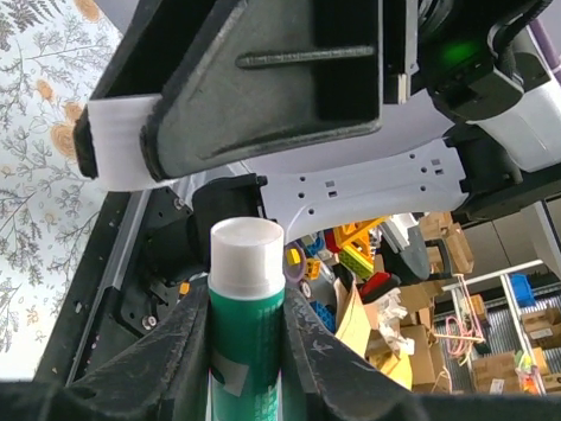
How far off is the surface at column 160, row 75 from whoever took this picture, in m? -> Approx. 0.142 m
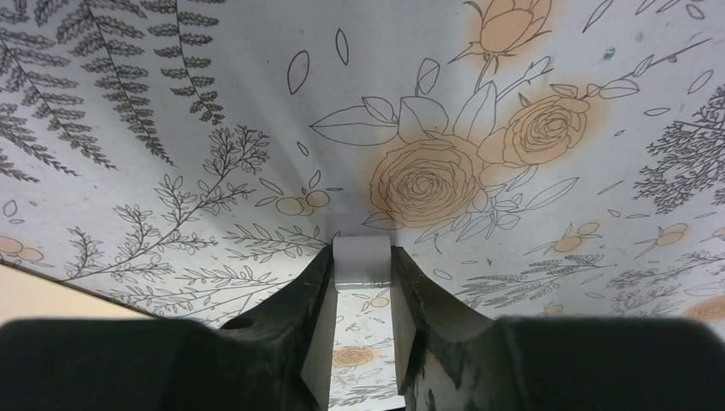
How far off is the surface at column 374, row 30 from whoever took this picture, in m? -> Approx. 0.091 m
